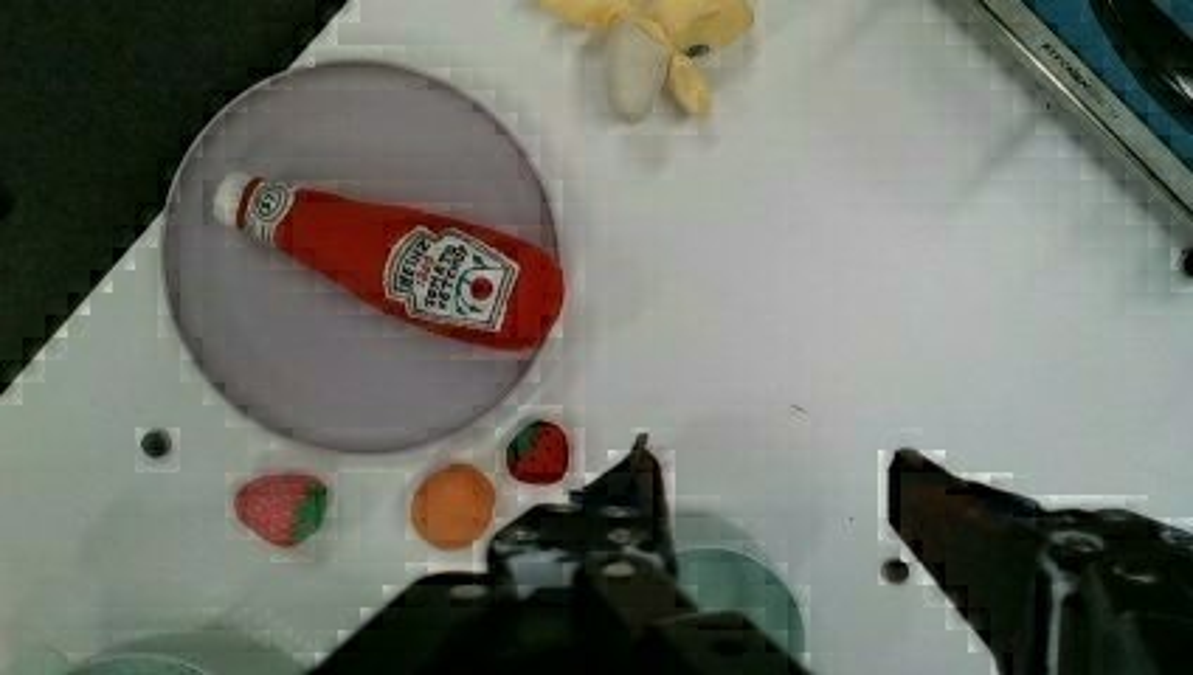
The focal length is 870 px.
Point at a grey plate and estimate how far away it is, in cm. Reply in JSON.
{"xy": [358, 130], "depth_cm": 56.5}
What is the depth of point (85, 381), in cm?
57.6
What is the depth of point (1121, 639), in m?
0.09
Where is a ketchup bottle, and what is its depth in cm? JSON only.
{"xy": [445, 274], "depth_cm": 50.6}
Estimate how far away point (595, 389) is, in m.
0.57
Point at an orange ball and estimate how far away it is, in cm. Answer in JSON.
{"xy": [454, 504], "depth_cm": 56.4}
